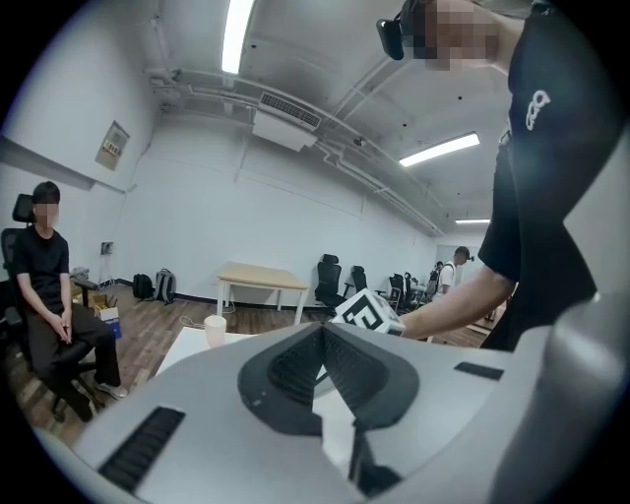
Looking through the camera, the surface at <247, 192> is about 7 feet away.
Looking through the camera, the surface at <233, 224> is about 7 feet away.
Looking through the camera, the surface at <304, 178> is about 9 feet away.
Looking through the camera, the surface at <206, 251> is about 7 feet away.
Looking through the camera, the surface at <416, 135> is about 7 feet away.
